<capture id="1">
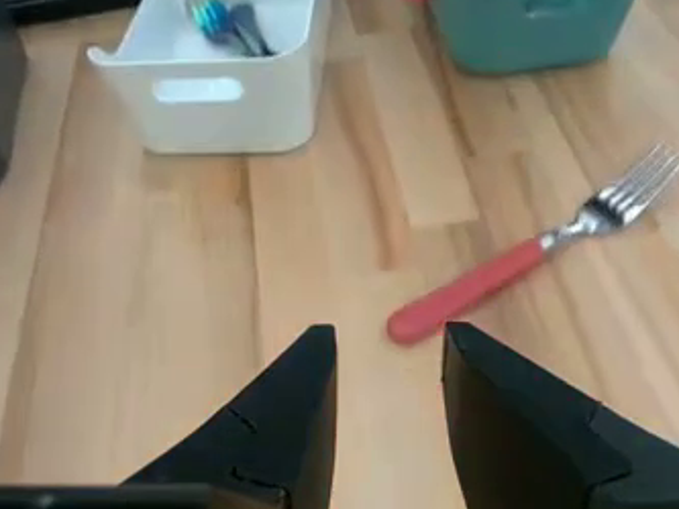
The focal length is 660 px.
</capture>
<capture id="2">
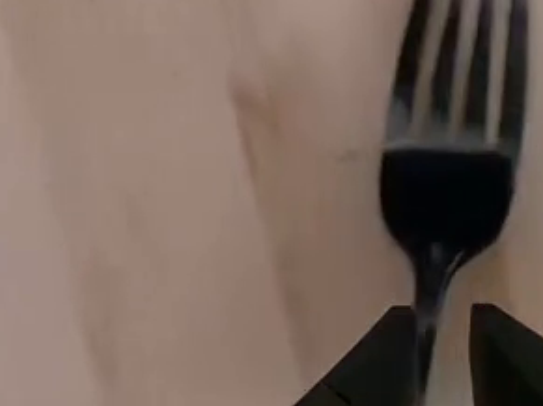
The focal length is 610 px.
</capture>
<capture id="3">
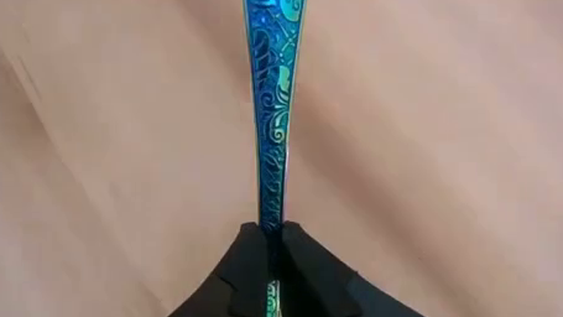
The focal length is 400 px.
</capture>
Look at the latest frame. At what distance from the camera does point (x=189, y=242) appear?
21.0 centimeters
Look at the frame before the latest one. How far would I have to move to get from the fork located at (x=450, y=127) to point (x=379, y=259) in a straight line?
3.5 centimeters
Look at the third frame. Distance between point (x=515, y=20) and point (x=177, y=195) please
25.2 centimeters
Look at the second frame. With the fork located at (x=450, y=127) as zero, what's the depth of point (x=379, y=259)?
2.2 centimeters
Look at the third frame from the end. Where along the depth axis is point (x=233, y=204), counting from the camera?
42.1 centimeters
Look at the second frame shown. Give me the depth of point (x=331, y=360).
13.1 centimeters
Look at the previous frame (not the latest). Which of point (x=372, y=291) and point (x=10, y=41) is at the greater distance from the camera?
Point (x=10, y=41)
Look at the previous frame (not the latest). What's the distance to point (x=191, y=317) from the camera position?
13.9 centimeters
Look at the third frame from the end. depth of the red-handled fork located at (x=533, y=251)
36.7 centimeters
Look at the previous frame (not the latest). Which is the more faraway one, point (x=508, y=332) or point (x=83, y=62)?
Point (x=83, y=62)
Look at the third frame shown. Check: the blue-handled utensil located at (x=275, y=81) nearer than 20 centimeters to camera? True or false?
True
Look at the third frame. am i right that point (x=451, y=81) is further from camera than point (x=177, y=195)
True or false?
True
